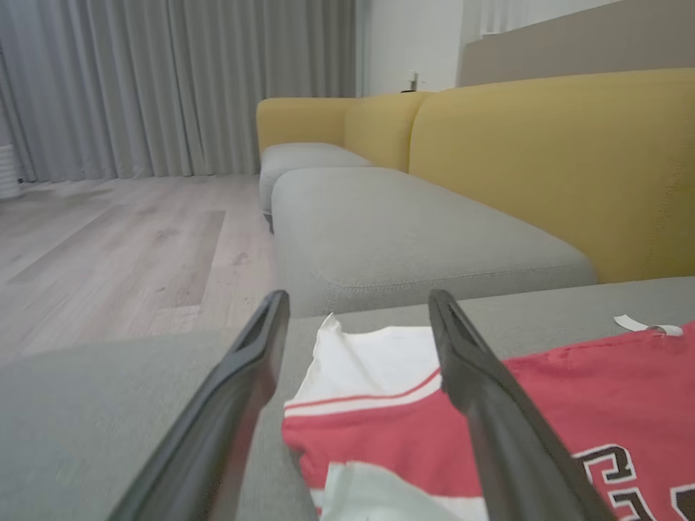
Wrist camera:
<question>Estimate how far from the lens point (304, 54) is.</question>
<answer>3.250 m</answer>
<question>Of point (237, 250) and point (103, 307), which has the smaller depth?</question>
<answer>point (103, 307)</answer>
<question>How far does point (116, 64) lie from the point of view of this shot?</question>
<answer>2.926 m</answer>
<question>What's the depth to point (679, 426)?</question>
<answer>0.216 m</answer>
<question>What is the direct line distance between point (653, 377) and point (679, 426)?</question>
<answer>0.049 m</answer>
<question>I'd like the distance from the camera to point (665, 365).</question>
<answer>0.268 m</answer>
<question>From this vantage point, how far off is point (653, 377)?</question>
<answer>0.257 m</answer>
